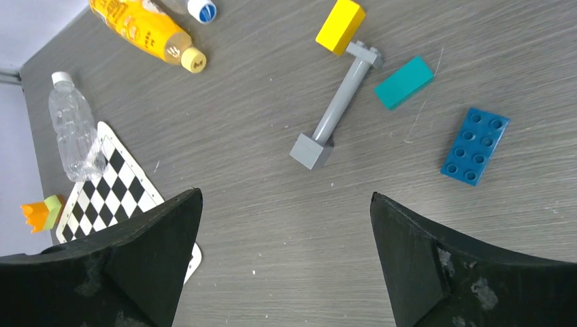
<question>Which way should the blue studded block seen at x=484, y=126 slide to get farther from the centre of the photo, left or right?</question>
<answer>Right</answer>
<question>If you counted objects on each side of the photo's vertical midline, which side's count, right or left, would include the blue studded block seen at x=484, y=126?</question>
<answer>Right</answer>
